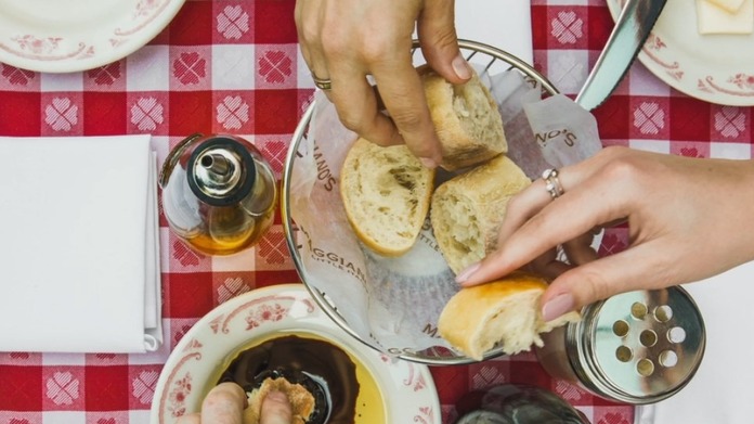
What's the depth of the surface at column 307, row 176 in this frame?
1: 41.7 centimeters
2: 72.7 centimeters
2
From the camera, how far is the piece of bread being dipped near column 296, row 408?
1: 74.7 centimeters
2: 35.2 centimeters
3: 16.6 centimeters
1
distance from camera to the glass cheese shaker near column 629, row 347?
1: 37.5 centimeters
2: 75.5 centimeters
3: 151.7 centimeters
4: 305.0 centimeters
2
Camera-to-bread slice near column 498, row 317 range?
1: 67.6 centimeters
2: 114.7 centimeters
1
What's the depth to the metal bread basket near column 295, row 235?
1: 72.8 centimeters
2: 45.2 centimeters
1
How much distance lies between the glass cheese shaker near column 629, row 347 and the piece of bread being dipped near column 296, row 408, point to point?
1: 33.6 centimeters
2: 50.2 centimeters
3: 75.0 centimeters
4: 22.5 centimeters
4
